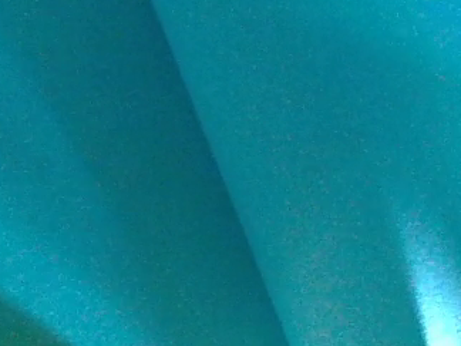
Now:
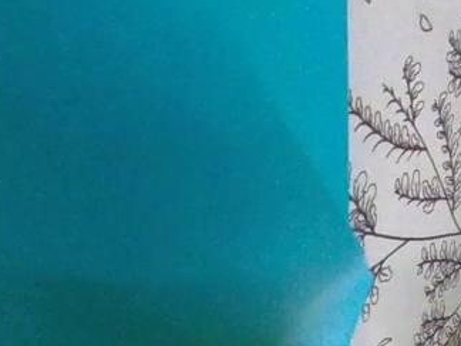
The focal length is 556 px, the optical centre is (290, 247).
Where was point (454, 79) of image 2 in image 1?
out of view
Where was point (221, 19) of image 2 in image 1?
out of view
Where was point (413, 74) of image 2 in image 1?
out of view
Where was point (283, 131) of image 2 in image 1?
out of view
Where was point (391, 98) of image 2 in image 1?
out of view
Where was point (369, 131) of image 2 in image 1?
out of view
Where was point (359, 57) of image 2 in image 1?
out of view
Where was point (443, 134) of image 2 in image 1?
out of view
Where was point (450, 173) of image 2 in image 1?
out of view
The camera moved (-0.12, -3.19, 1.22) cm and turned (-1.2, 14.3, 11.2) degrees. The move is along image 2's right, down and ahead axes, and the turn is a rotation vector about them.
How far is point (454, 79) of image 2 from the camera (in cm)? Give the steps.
Match in image 1: out of view, so can't triangulate
Depth ≈ 10.9 cm
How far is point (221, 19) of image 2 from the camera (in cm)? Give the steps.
Match in image 1: out of view, so can't triangulate
Depth ≈ 6.5 cm
